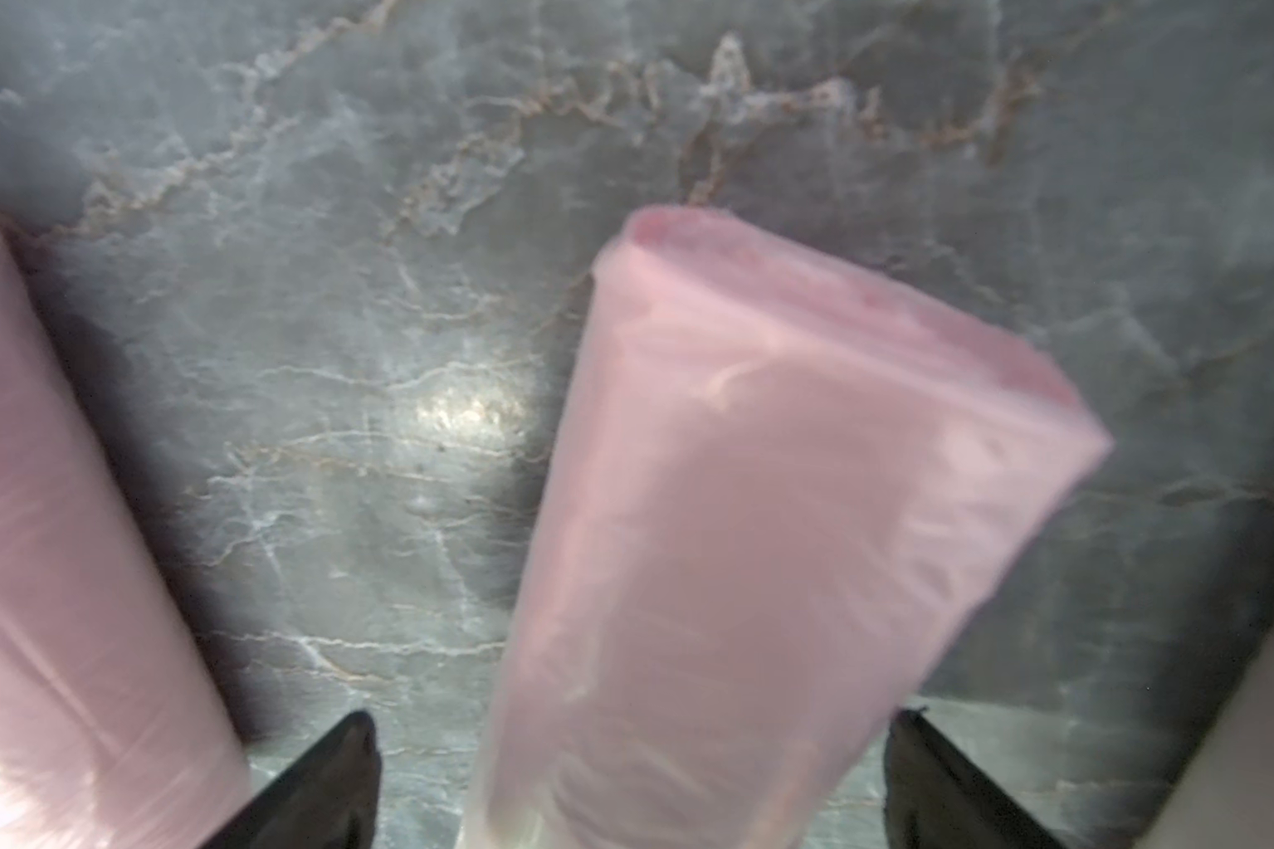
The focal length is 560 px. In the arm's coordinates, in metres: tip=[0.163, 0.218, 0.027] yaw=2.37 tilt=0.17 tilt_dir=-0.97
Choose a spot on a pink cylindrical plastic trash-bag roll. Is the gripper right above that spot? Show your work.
Pink cylindrical plastic trash-bag roll: at (37, 763)
Spot straight below the gripper: (644, 659)
Offset right in the picture ≈ -0.099 m
Offset up in the picture ≈ -0.003 m
Picture right, in the arm's axes = (cos(yaw), sin(yaw)) = (cos(2.37), sin(2.37)) = (-0.717, 0.697)
Picture up, in the arm's axes = (-sin(yaw), cos(yaw)) = (-0.697, -0.717)
Move = offset right × picture right + offset up × picture up = -0.099 × (-0.717, 0.697) + (-0.003) × (-0.697, -0.717) = (0.073, -0.067) m
New position = tip + move = (0.163, 0.218) + (0.073, -0.067) = (0.236, 0.151) m
Length of the move = √(0.073² + (-0.067)²) = 0.099 m
Lined up (within 0.02 m)? 0.099 ≥ 0.02, so no
